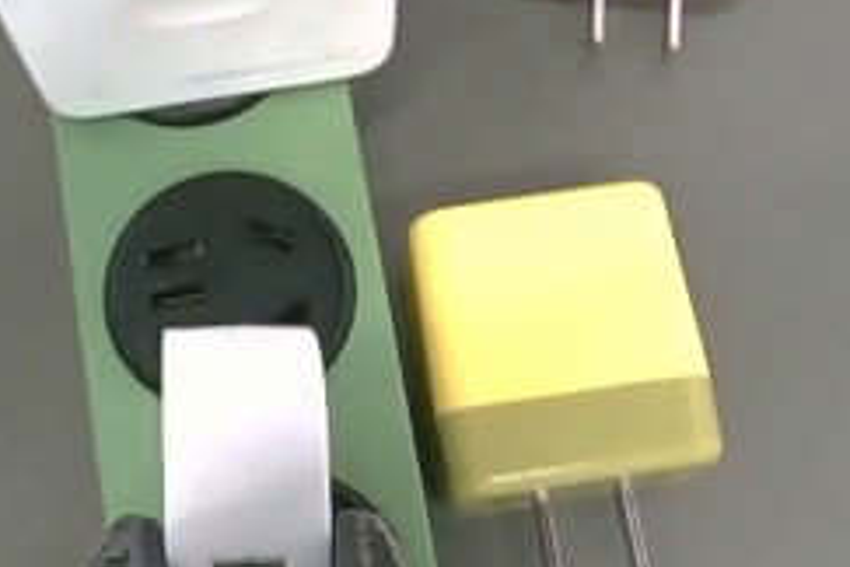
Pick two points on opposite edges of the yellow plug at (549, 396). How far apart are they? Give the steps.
Real size ≈ 4.1 cm
Edges: (436, 414), (709, 371)
Size in the image = √((709 − 436)² + (414 − 371)²) = 276 px
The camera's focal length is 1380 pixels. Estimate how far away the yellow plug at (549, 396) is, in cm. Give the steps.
Distance from the camera = focal length × real size / size in the image = 1380 × 4.1 / 276 = 20.5 cm
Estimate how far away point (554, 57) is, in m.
0.240
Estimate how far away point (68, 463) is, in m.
0.225
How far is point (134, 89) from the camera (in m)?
0.190
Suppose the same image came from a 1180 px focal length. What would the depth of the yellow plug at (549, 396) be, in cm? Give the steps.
Distance from the camera = focal length × real size / size in the image = 1180 × 4.1 / 276 = 17.5 cm
